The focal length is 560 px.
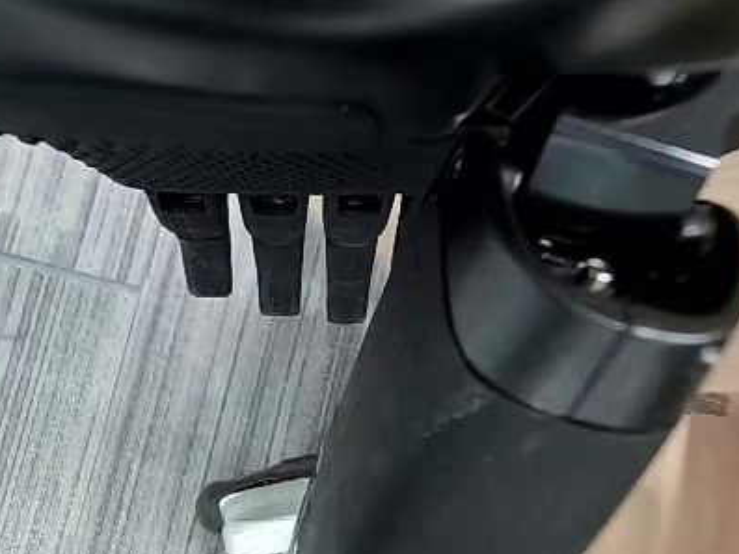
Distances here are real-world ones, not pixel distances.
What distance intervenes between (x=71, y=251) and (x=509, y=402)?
647mm

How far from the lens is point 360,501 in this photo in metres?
0.10

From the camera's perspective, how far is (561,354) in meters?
0.07

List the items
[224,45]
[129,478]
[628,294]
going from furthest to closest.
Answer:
[129,478], [628,294], [224,45]

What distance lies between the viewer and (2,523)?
0.57 m

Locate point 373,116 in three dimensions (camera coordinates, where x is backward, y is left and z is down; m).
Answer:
(-0.061, 0.000, -0.017)

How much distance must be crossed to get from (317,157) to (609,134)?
3.4 centimetres

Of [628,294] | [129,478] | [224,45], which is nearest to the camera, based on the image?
[224,45]

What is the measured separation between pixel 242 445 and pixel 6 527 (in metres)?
0.26

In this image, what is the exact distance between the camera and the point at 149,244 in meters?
0.63

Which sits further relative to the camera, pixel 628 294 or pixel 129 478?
pixel 129 478

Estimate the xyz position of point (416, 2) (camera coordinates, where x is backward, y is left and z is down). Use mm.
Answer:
(-50, -4, -24)

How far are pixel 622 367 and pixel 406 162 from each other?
36 mm

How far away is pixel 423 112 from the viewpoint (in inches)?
2.41

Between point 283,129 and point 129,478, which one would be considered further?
point 129,478

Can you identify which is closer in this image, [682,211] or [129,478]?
[682,211]

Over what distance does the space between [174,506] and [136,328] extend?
205 millimetres

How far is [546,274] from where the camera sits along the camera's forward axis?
0.216 ft

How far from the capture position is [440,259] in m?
0.07

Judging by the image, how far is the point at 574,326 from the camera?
0.215 ft

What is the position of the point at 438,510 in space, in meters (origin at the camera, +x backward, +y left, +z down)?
(-0.085, -0.010, 0.035)

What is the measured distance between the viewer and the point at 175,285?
636 mm
